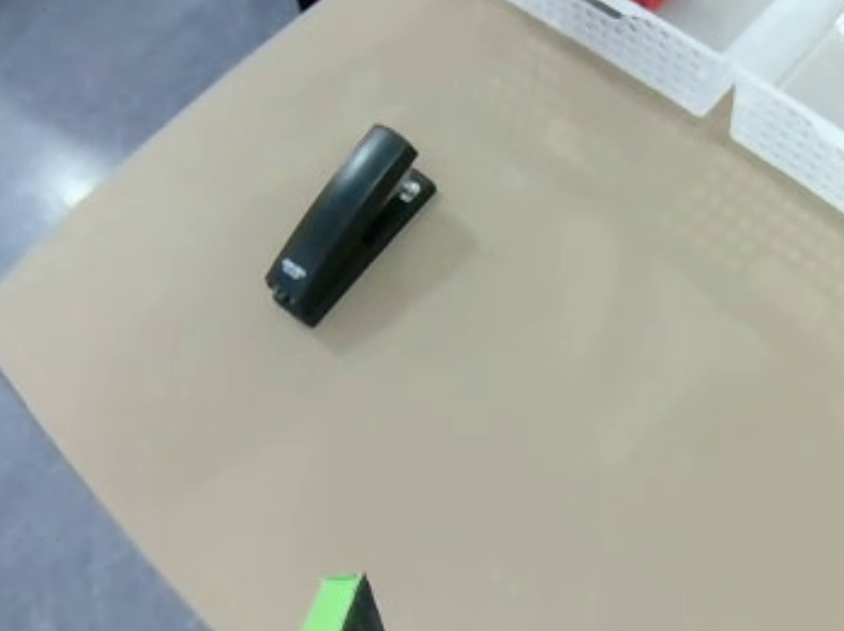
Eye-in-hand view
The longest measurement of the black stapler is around 12cm.
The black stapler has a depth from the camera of 49cm.
